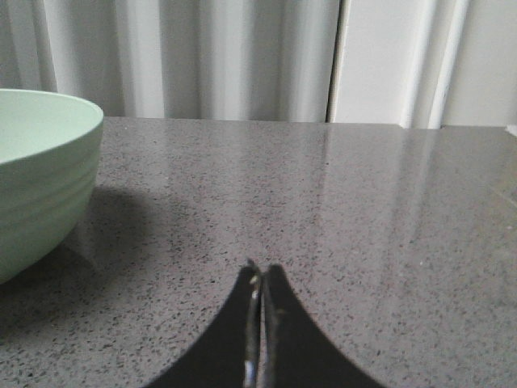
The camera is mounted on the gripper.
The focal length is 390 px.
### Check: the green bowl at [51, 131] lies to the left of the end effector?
yep

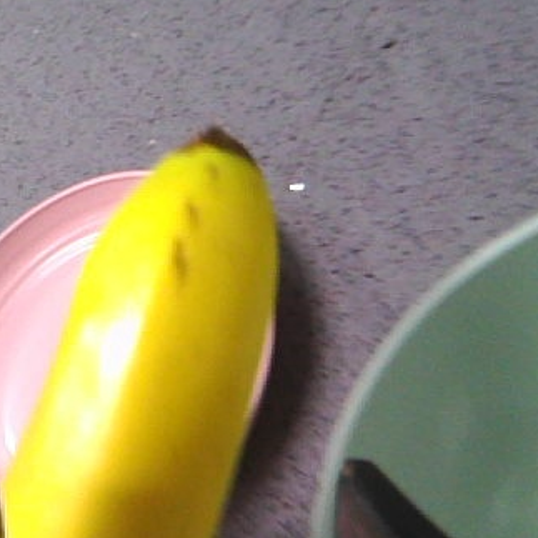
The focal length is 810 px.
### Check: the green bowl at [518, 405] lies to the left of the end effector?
nope

